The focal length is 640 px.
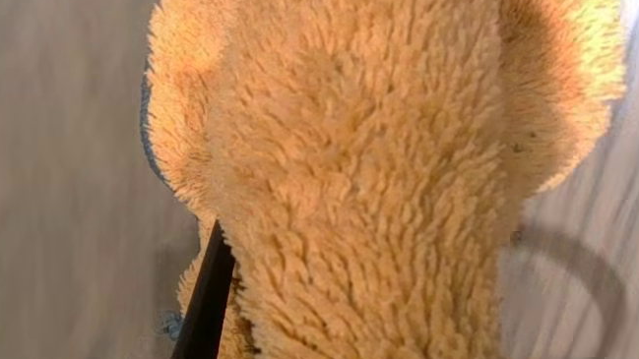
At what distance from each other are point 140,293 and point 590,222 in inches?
5.28

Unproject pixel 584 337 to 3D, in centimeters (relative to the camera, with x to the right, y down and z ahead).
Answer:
(7.8, 4.7, 19.5)

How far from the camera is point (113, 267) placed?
193 millimetres

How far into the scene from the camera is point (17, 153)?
0.596ft

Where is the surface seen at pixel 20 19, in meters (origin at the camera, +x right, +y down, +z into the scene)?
(-0.083, -0.044, 0.169)

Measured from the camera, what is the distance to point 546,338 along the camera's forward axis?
7.69 inches

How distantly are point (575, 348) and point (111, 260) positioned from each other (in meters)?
0.14

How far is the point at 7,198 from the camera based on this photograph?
18.7 centimetres

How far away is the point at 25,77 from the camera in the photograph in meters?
0.17

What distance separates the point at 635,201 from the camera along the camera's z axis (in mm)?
180

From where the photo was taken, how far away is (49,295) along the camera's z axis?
0.20m

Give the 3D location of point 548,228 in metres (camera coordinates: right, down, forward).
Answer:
(0.063, 0.014, 0.184)

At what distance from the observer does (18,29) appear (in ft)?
0.56

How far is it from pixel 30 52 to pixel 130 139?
0.04 metres

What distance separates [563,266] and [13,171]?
0.16 m

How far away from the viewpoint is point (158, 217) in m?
0.19
